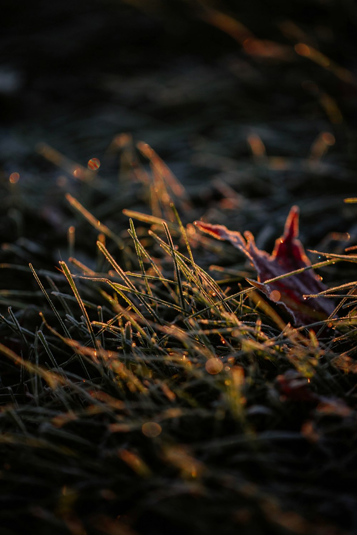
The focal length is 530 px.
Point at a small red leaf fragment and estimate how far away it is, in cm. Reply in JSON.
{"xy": [279, 267], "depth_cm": 20.1}
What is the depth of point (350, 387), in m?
0.162
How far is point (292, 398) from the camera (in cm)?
15.7
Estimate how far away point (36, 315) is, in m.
0.208
